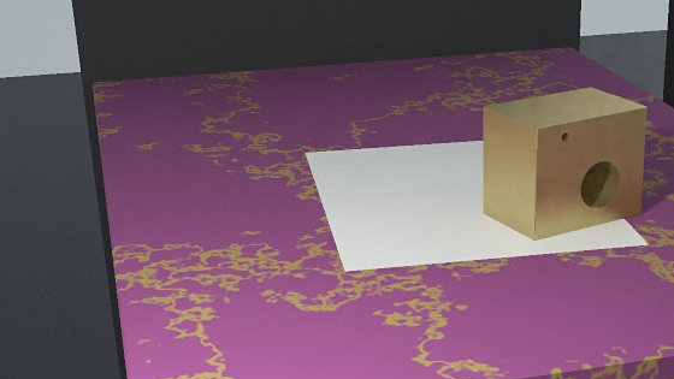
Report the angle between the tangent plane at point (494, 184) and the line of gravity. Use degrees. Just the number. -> 0
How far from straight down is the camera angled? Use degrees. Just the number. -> 71
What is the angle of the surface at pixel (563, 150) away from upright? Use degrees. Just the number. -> 0
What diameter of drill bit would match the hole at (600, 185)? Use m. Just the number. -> 0.04
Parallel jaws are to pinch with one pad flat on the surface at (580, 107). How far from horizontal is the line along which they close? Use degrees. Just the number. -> 90
